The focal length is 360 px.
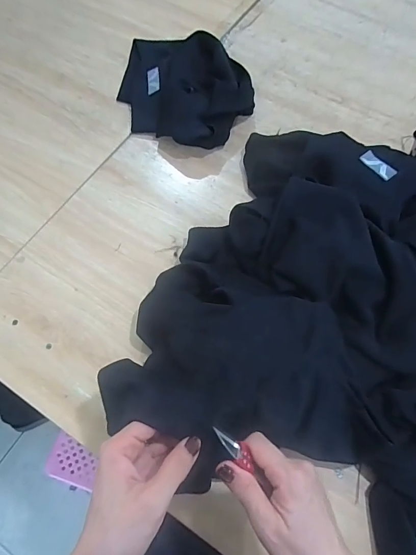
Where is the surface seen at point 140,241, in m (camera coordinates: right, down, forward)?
(-0.108, -0.059, 0.583)

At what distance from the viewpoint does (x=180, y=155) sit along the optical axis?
2.135 ft

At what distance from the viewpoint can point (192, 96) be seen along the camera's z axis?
64.4cm

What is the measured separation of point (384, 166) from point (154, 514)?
0.518 m

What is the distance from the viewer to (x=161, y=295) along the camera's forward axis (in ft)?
1.649

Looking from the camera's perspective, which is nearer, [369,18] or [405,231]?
[405,231]

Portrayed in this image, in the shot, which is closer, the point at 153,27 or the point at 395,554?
the point at 395,554

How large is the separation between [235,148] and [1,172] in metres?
0.414

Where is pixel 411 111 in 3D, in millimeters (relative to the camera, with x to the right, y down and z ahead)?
(384, -313, 684)

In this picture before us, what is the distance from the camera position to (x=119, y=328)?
52.7 centimetres

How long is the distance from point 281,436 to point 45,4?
0.976 meters

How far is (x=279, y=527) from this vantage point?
269 millimetres

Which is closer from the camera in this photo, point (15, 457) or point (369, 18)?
point (369, 18)

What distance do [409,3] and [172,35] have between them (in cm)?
53.2

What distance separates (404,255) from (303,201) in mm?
149

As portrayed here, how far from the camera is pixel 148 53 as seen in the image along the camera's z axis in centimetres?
73.7

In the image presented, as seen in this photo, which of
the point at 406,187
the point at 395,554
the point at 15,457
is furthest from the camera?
the point at 15,457

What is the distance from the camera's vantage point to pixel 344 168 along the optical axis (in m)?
0.537

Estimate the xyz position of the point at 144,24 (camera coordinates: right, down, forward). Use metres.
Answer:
(-0.136, -0.541, 0.777)

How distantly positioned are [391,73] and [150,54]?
0.486 meters

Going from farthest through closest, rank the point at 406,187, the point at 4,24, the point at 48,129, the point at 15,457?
the point at 15,457, the point at 4,24, the point at 48,129, the point at 406,187

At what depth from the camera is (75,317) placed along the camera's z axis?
531mm

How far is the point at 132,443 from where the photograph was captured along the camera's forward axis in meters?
0.276
